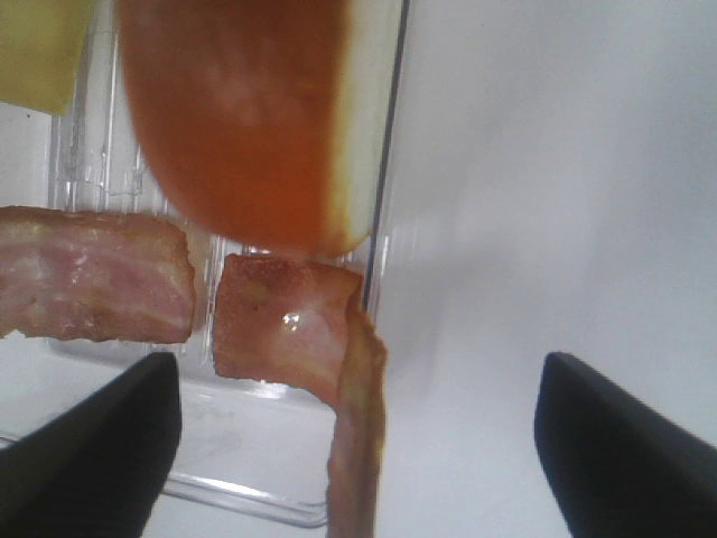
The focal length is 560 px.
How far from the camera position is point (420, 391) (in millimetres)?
185

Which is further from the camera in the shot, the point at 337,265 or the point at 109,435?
the point at 337,265

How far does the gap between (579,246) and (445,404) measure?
0.066 meters

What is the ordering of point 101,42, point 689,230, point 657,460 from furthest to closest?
point 101,42
point 689,230
point 657,460

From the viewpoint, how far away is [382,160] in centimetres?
17.8

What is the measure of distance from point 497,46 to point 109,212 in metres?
0.139

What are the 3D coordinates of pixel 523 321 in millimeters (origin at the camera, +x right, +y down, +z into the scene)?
(52, 23, 177)

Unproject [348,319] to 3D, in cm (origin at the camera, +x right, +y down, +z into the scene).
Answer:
(-0.3, 2.3, 18.1)

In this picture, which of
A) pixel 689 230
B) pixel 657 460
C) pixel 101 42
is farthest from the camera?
pixel 101 42

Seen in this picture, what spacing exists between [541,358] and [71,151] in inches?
6.77

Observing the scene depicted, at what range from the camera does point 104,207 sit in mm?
195

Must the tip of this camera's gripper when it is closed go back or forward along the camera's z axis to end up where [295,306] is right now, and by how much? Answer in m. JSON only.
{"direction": "forward", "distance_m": 0.062}

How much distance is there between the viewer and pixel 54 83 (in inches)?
7.11

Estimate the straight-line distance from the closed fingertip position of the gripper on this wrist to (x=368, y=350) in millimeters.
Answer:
61

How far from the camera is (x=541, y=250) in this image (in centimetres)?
17.3

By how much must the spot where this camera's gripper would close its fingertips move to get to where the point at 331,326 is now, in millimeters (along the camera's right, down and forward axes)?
(-9, -6, 61)

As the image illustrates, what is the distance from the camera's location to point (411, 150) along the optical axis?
177 millimetres

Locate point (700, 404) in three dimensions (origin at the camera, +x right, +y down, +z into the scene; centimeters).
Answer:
(10.3, 4.7, 17.1)

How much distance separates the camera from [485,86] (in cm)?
17.1

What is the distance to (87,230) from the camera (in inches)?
7.47

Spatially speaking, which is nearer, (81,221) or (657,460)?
(657,460)

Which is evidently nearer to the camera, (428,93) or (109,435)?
(109,435)

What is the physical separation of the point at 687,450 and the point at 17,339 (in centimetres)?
21.4

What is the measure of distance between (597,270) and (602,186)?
25mm

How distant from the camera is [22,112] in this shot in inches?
7.76

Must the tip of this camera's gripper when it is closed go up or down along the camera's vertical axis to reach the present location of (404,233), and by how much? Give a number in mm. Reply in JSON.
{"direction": "up", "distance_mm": 36}

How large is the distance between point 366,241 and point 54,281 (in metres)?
0.108
